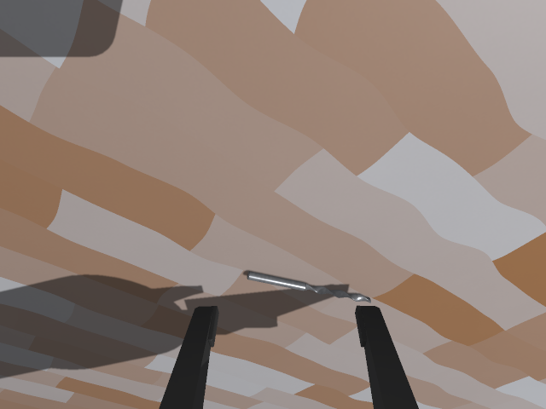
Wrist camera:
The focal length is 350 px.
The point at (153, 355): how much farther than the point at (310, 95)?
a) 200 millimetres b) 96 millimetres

b) 96 millimetres

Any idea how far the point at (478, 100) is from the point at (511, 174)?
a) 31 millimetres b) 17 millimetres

a) 31 millimetres

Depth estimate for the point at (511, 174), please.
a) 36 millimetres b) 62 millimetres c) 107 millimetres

c) 107 millimetres

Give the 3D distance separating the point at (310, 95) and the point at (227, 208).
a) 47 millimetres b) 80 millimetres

a) 47 millimetres

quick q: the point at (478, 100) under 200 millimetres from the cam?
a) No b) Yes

b) Yes

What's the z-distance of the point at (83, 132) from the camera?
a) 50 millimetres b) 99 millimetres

b) 99 millimetres

